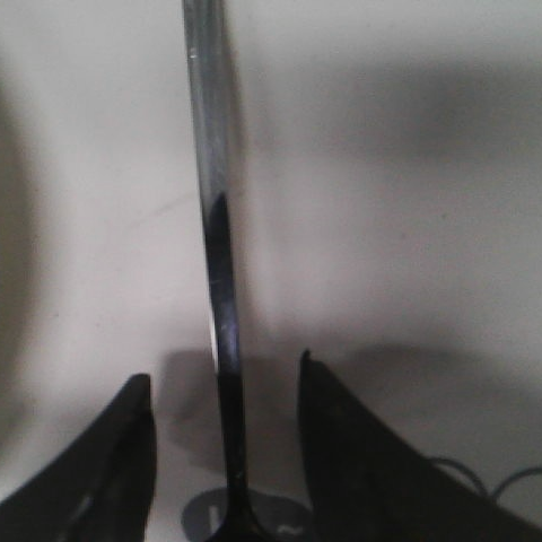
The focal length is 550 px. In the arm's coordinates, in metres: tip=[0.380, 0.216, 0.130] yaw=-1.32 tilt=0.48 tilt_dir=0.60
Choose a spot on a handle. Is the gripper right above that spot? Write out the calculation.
Handle: at (212, 203)
Spot straight below the gripper: (240, 401)
Error right in the picture: about -0.005 m
Error up in the picture: about 0.046 m
Picture right, in the arm's axes = (cos(yaw), sin(yaw)) = (cos(-1.32), sin(-1.32)) = (0.248, -0.969)
Picture up, in the arm's axes = (-sin(yaw), cos(yaw)) = (0.969, 0.248)
Move = error right * picture right + error up * picture up = -0.005 * (0.248, -0.969) + 0.046 * (0.969, 0.248) = (0.043, 0.016) m
New position = tip + move = (0.380, 0.216) + (0.043, 0.016) = (0.423, 0.232) m
Length of the move = sqrt(0.043^2 + 0.016^2) = 0.046 m
Lined up (within 0.02 m)? 0.046 >= 0.02, so no
